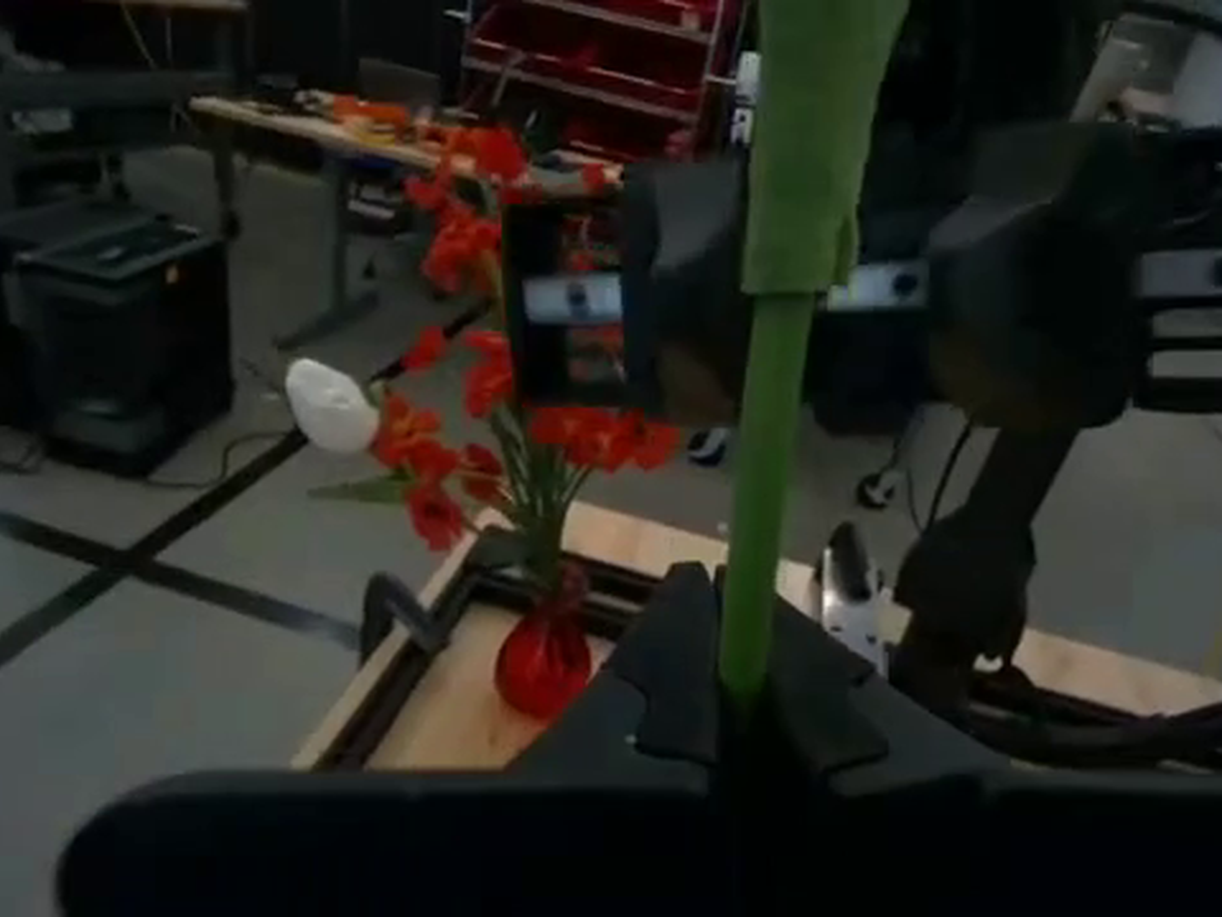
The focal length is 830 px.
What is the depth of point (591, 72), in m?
3.865
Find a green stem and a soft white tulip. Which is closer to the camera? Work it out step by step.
Green stem: at (782, 319), depth: about 7.2 cm
Soft white tulip: at (334, 419), depth: about 36.1 cm
Depths: 7.2 < 36.1
Answer: green stem
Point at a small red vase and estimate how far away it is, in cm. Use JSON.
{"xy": [546, 661], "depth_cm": 56.1}
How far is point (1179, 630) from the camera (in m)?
2.550
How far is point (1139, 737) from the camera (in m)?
0.607
